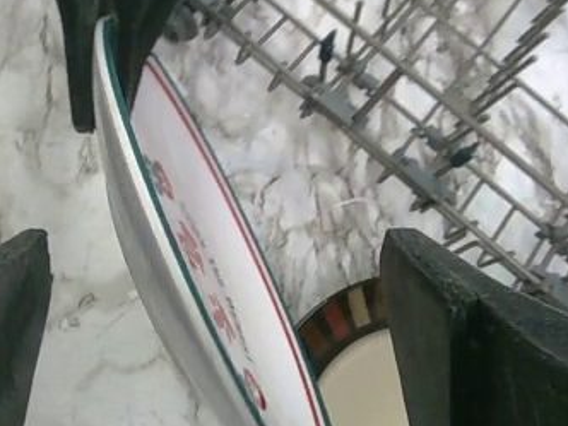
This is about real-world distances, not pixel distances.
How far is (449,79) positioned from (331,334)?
0.786 ft

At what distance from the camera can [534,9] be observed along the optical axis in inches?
23.17

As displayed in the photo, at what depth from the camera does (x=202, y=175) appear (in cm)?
30.2

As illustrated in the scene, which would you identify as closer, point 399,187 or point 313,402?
point 313,402

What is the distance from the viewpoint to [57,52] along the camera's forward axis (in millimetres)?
467

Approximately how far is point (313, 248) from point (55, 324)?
0.18m

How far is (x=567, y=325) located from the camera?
0.304 feet

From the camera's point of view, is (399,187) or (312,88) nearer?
(312,88)

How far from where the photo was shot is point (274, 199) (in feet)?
1.58

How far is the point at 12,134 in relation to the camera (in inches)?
17.48

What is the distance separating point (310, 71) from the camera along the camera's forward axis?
0.51 metres

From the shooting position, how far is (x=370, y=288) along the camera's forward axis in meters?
0.45

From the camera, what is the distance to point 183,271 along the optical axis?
16.6cm

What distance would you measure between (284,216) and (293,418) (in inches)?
9.76

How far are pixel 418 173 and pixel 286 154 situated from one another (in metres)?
0.11

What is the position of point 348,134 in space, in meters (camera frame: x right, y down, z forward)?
(0.048, -0.059, 0.505)

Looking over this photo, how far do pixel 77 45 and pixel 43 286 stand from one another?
0.11 m

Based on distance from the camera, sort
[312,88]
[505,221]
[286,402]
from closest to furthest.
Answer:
1. [286,402]
2. [312,88]
3. [505,221]

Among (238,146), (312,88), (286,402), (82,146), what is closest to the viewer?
(286,402)

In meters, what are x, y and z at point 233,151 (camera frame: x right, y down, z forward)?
(-0.037, -0.045, 0.482)

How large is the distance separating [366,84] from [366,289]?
0.15 metres

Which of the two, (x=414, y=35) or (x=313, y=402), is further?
(x=414, y=35)

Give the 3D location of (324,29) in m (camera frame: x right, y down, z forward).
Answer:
(0.032, -0.145, 0.527)
